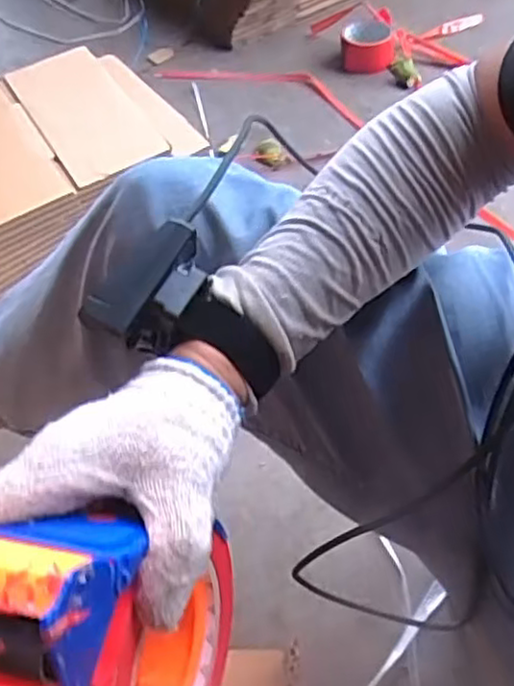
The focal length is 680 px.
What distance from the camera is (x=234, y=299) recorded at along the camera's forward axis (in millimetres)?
339

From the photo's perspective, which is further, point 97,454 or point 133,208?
point 133,208

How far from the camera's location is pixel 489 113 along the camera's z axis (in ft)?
1.184

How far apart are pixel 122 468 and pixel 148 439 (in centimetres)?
1.6

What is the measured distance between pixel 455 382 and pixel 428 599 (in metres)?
0.295

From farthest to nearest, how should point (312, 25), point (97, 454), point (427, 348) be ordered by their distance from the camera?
point (312, 25) → point (427, 348) → point (97, 454)

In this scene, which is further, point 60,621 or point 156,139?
point 156,139

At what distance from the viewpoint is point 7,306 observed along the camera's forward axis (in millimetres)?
582

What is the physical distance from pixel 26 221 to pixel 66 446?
52.0 cm

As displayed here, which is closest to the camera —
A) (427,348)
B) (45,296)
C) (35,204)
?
(427,348)

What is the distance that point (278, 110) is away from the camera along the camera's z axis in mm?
1002

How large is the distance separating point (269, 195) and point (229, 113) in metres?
0.640

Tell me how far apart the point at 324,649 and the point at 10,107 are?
2.311ft

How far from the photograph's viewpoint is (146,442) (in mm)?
294

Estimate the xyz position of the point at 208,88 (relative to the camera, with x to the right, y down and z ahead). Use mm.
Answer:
(-77, -399, 1046)

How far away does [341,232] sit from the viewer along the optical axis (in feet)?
1.164

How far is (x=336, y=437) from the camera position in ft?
1.520

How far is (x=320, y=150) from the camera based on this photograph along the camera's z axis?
3.207ft

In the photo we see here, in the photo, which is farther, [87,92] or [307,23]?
[307,23]

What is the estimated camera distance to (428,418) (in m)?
0.436

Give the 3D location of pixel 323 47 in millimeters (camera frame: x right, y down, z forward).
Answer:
(110, -491, 1100)

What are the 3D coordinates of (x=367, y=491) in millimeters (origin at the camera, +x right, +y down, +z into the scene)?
(73, 96, 458)

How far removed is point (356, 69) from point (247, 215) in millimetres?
758
